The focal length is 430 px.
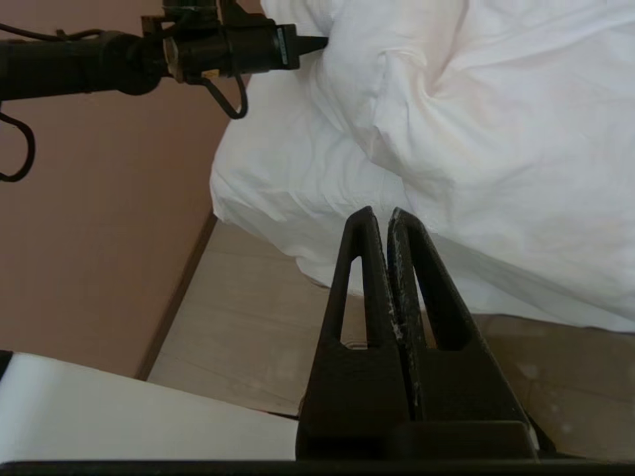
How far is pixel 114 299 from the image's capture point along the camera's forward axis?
1.395 metres

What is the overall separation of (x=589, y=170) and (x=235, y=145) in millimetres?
567

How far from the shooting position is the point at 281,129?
683 millimetres

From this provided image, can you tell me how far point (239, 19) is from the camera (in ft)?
1.627

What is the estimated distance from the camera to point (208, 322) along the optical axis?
148.4 centimetres

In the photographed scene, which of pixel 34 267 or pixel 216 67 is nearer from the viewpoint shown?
pixel 216 67

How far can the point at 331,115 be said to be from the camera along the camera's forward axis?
0.604 metres

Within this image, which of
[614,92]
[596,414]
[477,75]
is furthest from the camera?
[596,414]

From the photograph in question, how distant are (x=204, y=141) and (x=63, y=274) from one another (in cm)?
62.0

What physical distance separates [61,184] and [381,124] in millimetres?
1147

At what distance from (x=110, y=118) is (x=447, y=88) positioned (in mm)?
1207

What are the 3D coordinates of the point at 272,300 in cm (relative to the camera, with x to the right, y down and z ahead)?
(-13.7, 19.3, 133.3)

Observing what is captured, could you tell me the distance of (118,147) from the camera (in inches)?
53.35

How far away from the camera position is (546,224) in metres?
0.344

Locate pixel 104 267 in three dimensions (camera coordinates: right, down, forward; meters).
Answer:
(-0.649, 0.090, 1.362)

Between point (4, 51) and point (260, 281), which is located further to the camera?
point (260, 281)

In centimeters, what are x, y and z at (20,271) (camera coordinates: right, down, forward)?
(-79.0, 9.0, 120.8)

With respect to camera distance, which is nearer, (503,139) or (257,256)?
(503,139)

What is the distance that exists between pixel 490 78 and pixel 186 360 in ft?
4.510

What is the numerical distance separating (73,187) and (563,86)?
1297mm

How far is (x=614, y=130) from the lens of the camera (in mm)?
323

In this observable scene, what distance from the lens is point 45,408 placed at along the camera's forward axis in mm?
248

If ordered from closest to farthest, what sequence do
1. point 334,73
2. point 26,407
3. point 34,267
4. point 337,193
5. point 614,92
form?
1. point 26,407
2. point 614,92
3. point 334,73
4. point 337,193
5. point 34,267
